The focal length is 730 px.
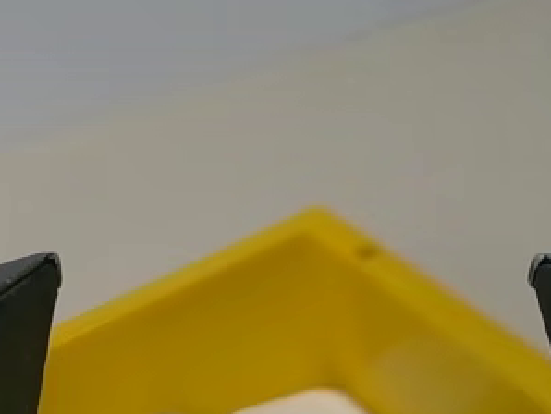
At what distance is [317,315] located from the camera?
0.719 feet

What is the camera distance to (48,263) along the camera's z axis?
3.78 inches

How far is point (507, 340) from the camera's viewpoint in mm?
168

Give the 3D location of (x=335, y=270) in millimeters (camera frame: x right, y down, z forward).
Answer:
(17, 18, 208)

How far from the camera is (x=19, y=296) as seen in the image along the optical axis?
80 mm

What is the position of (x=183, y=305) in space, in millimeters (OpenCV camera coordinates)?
(-26, 28, 203)

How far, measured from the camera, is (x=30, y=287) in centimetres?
8.5

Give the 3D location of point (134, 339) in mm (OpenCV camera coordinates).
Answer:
(-39, 37, 199)

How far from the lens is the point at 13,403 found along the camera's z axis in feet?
0.25

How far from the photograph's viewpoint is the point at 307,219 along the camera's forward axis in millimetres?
219

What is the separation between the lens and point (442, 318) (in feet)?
0.59

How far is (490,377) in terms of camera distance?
0.17m
